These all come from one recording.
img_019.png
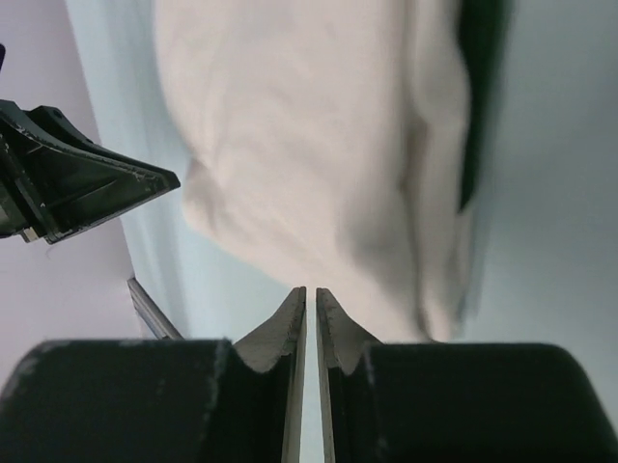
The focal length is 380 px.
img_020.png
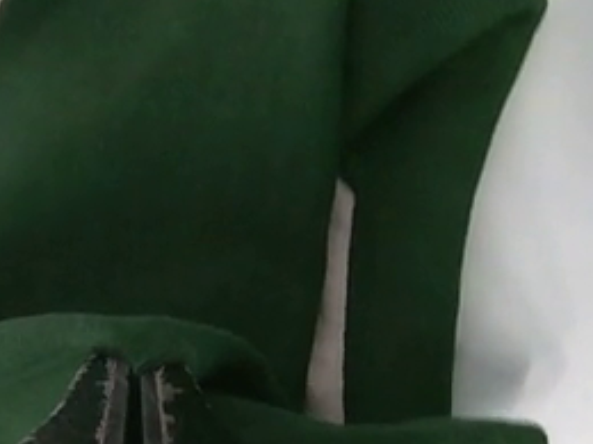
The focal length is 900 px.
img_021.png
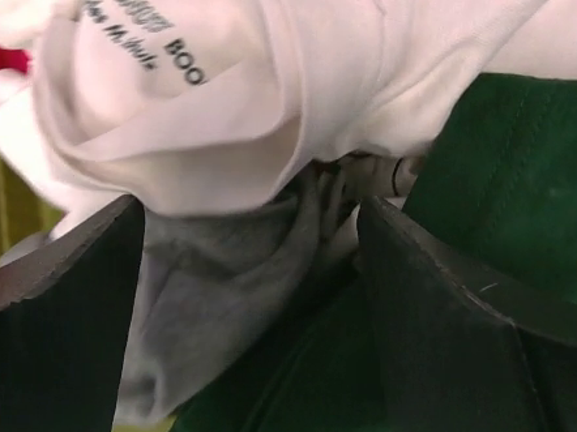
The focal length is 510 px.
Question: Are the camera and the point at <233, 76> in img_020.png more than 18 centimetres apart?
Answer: yes

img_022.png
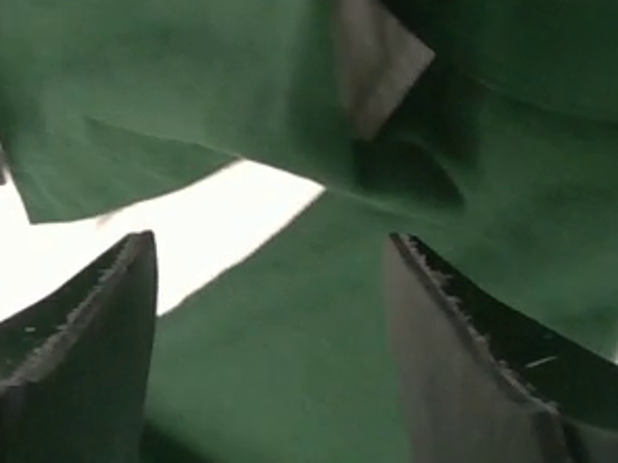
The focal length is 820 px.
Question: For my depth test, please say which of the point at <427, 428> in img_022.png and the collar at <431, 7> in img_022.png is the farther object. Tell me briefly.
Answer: The collar at <431, 7> in img_022.png, by depth.

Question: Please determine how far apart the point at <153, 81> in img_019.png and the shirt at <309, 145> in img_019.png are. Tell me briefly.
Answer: About 26.8 centimetres, straight-line.

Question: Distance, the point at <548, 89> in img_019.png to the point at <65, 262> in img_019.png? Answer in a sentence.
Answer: I get 84.1 centimetres.

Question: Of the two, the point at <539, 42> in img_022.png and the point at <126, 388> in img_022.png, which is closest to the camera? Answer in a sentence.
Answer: That would be the point at <126, 388> in img_022.png.

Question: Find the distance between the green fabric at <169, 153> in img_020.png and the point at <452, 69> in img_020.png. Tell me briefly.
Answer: approx 7.6 centimetres

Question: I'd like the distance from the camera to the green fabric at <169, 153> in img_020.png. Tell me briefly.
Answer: Close to 24.3 centimetres.

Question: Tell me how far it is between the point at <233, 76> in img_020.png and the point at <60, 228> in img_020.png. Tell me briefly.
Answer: Looks like 6.3 centimetres.

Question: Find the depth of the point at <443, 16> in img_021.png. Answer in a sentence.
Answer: The camera is 14.5 centimetres from the point at <443, 16> in img_021.png.

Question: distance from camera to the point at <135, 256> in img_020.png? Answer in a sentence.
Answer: The camera is 24.5 centimetres from the point at <135, 256> in img_020.png.

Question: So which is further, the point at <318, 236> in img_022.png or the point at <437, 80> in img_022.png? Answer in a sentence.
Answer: My answer is the point at <318, 236> in img_022.png.

